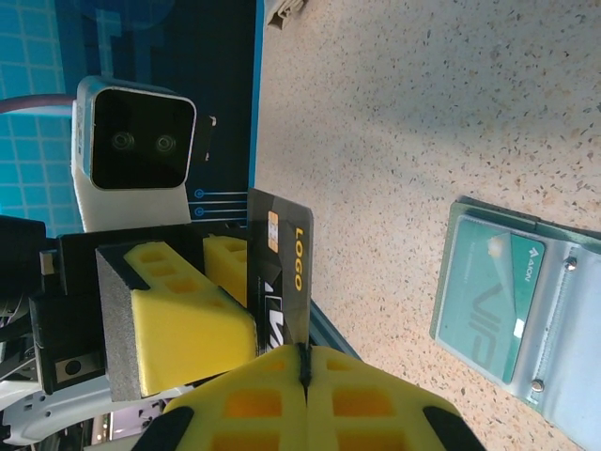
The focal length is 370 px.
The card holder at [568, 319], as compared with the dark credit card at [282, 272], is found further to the right in the image.
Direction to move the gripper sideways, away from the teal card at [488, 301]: left.
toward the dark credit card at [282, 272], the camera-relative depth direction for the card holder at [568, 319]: closer
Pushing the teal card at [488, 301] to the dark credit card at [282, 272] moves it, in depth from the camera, closer
